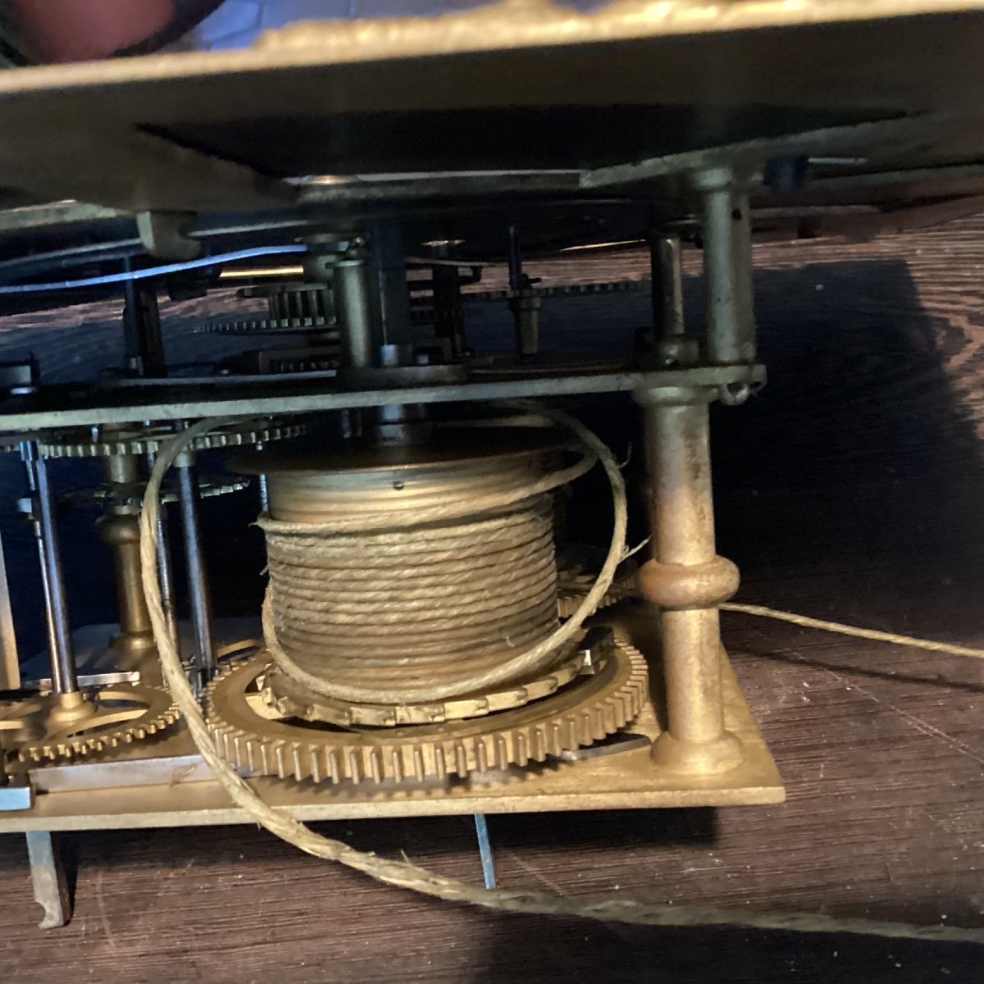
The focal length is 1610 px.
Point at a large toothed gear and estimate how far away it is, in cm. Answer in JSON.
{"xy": [423, 742], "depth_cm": 25.3}
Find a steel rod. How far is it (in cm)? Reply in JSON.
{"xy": [50, 571], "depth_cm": 29.5}
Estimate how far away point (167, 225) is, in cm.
23.3
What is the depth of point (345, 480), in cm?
25.8
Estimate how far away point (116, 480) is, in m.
0.310
